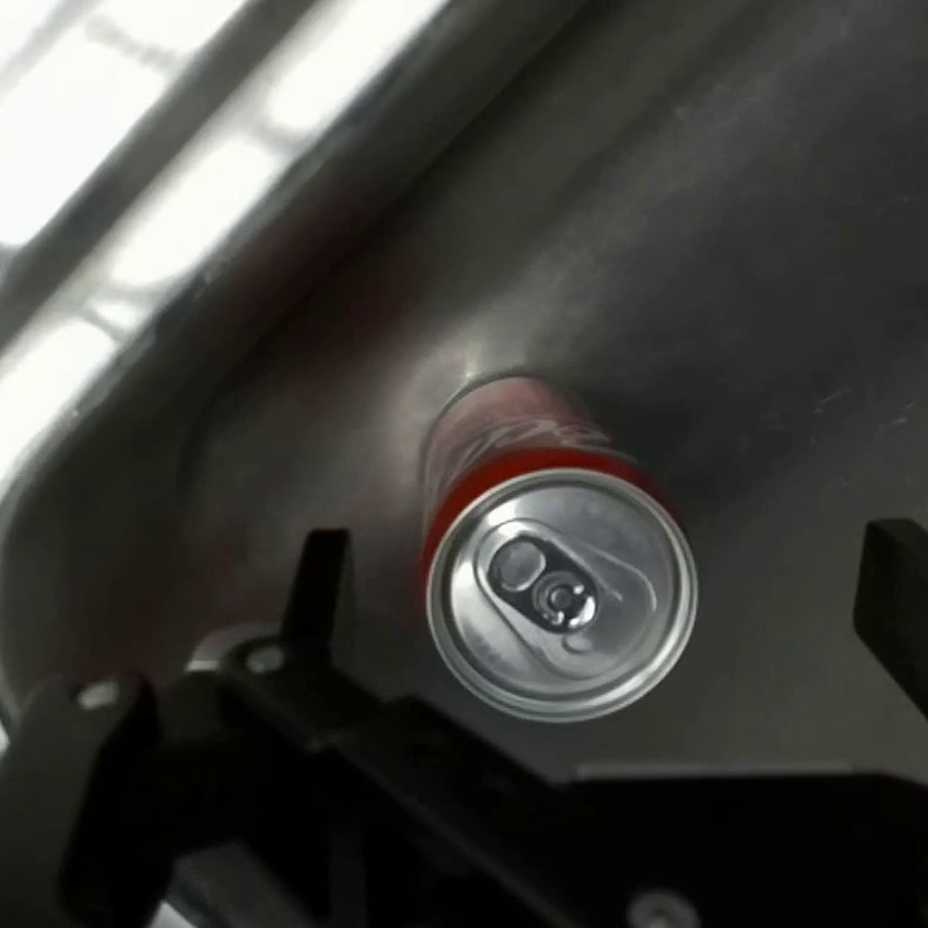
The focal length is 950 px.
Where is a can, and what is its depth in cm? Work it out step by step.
Position in the image: (560, 562)
Edges: (423, 550), (688, 546)
Apparent size = √((688 - 423)² + (550 - 546)²) = 265 px
Actual size ≈ 5.3 cm
Distance from the camera = focal length · actual size / apparent size = 950 · 5.3 / 265 = 19.0 cm
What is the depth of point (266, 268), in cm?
18.0
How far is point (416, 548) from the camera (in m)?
0.296
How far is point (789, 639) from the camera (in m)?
0.308
